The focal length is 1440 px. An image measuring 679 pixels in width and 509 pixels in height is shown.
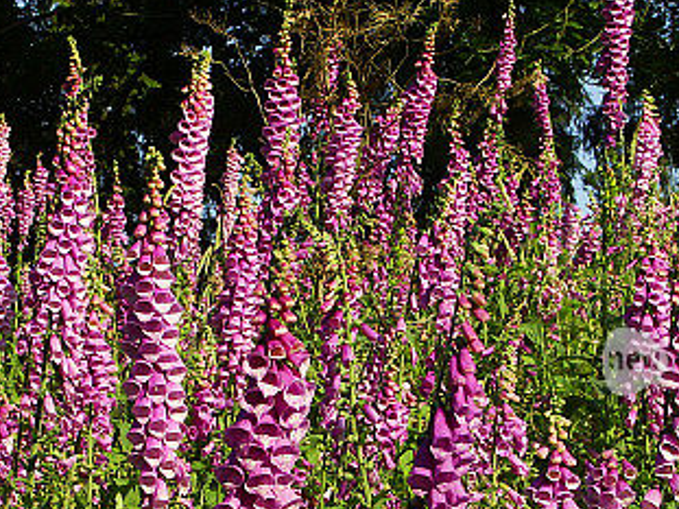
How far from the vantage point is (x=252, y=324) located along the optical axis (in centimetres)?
509

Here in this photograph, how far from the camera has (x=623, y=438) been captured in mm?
5685

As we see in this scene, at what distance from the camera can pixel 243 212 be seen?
521 cm

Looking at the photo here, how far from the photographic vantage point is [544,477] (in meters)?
3.74

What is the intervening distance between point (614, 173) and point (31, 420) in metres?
4.71

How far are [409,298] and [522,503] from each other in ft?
11.4

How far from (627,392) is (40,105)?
23.7 meters

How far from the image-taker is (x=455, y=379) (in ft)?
9.65

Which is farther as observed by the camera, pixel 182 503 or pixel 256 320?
pixel 256 320

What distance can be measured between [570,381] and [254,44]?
66.4 ft

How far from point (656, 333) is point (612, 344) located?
45.1 inches

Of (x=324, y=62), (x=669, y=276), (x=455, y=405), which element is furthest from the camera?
(x=324, y=62)

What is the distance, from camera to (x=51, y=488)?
14.9ft

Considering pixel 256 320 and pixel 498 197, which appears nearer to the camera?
pixel 256 320

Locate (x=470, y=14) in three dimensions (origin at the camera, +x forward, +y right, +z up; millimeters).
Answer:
(24320, 2118, 3919)

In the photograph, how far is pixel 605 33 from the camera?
9054 millimetres

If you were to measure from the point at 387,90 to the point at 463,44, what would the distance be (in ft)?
16.5

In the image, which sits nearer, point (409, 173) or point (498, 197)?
point (498, 197)

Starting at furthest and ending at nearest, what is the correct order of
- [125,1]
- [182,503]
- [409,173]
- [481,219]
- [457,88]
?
[125,1] → [457,88] → [409,173] → [481,219] → [182,503]

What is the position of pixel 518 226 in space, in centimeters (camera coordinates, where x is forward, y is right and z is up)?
(818, 99, 15)

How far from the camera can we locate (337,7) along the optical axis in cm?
1369

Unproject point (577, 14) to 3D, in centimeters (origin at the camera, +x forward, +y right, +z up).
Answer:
(2205, 348, 353)

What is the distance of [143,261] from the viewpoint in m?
3.92
